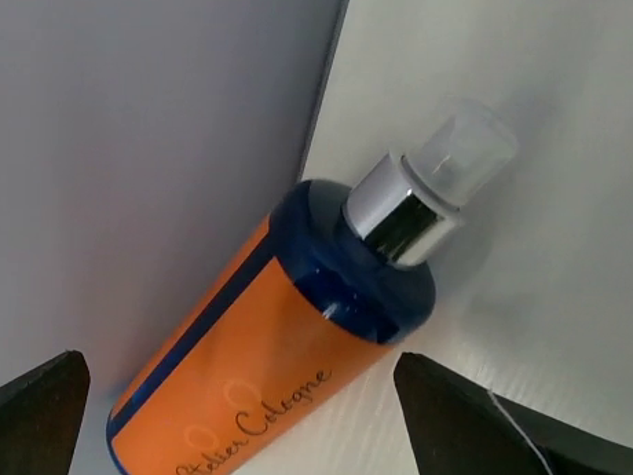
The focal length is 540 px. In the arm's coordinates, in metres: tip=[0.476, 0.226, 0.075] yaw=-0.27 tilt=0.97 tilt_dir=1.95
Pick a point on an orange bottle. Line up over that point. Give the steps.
Orange bottle: at (271, 342)
Where the gripper would land: (265, 361)
Offset right in the picture ≈ 0.003 m
Offset up in the picture ≈ 0.006 m
Picture right, in the arm's axes = (cos(yaw), sin(yaw)) = (cos(-0.27), sin(-0.27)) = (0.964, -0.267)
Picture up, in the arm's axes = (-sin(yaw), cos(yaw)) = (0.267, 0.964)
Move = offset right * picture right + offset up * picture up = 0.003 * (0.964, -0.267) + 0.006 * (0.267, 0.964) = (0.004, 0.005) m
New position = tip + move = (0.476, 0.226) + (0.004, 0.005) = (0.480, 0.231) m
Length of the move = sqrt(0.004^2 + 0.005^2) = 0.006 m
Lined up already (within 0.02 m)? 0.006 < 0.02, so yes
